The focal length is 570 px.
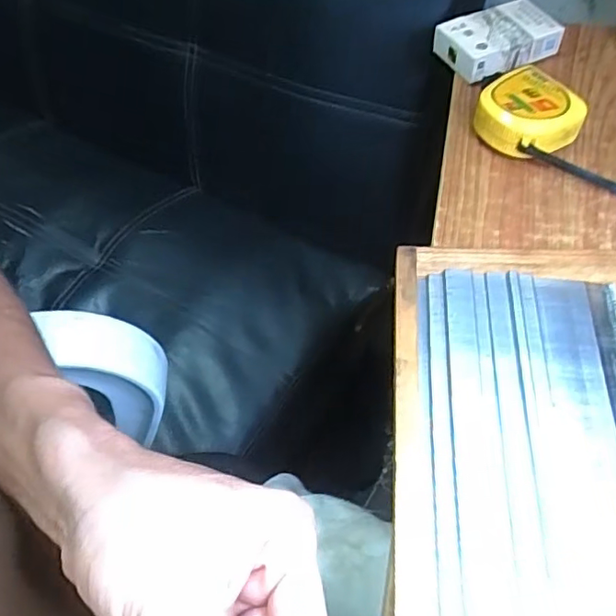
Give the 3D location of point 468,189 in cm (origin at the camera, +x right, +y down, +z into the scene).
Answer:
(11.5, -8.4, 40.3)

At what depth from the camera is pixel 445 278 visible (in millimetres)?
340

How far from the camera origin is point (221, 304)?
0.78 meters

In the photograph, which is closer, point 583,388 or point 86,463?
point 86,463

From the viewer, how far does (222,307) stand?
0.78 metres

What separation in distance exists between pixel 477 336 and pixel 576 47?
319mm

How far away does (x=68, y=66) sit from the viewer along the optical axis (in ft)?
3.25

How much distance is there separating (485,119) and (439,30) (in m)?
0.12

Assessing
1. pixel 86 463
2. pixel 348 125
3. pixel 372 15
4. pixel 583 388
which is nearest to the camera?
pixel 86 463

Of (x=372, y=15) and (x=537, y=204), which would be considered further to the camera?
(x=372, y=15)

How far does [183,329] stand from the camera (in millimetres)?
771

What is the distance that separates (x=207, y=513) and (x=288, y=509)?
0.03 m

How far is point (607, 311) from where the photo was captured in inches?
12.99

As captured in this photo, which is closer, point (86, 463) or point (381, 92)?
point (86, 463)

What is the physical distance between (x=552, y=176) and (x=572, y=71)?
127 mm

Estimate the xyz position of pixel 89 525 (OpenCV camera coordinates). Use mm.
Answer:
(-78, 78, 203)

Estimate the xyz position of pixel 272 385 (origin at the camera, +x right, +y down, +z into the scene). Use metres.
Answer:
(-0.046, 0.101, 0.738)

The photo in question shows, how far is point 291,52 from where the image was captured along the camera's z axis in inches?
30.80

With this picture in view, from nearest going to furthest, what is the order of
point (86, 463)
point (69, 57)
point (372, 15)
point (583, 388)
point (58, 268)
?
1. point (86, 463)
2. point (583, 388)
3. point (372, 15)
4. point (58, 268)
5. point (69, 57)

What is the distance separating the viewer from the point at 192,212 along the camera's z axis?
0.89 m

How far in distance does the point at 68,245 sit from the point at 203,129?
0.928 feet

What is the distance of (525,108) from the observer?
0.40 metres

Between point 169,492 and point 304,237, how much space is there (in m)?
0.65
